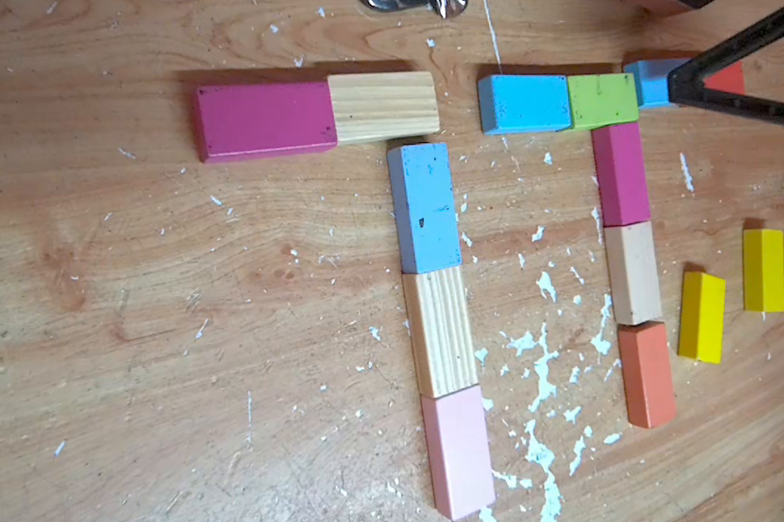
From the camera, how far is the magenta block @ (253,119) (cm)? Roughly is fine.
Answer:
approx. 23 centimeters
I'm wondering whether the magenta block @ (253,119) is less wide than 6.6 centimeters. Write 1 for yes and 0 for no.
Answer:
1
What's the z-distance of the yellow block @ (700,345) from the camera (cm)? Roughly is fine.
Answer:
approx. 38 centimeters
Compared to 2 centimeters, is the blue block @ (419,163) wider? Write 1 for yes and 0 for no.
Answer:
1
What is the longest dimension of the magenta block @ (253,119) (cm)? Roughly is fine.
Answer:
approx. 6 centimeters
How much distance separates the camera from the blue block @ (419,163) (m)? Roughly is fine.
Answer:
approx. 0.27 meters
